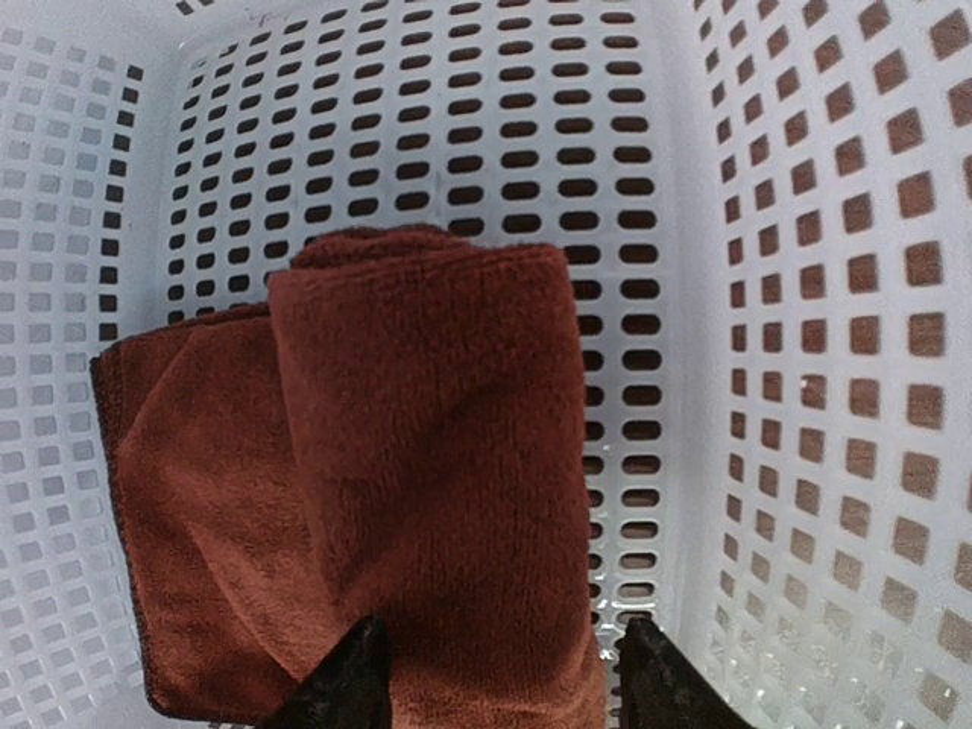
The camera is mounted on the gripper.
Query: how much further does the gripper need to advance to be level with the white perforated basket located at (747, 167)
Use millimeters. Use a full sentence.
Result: The approach-axis offset between the TCP and the white perforated basket is 51mm.
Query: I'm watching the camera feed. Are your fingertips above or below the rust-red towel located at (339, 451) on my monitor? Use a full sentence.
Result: The fingertips appear below the rust-red towel located at (339, 451) in the image.
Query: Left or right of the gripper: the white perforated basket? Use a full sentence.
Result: The white perforated basket is positioned to the gripper's right.
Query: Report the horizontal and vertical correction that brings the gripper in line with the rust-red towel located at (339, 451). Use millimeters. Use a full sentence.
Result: For a straight-on approach to the rust-red towel, shift the end effector 32mm left and 36mm up.
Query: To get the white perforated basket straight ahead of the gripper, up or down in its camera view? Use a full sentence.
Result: In the gripper's camera frame, the direction toward the white perforated basket is up.
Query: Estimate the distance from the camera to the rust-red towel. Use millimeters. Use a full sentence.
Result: The estimated depth of the rust-red towel from the camera is 94mm.
